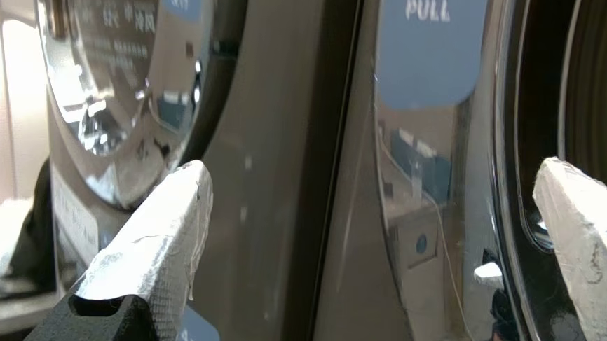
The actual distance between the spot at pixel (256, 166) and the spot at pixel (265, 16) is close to 0.11 meters.
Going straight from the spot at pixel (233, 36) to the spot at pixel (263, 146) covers 0.09 meters.
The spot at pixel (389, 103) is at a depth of 0.22 meters.
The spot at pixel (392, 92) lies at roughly 0.22 meters from the camera.
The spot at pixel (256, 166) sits 0.36 meters from the camera.
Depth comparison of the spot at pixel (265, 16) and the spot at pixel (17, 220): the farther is the spot at pixel (17, 220).
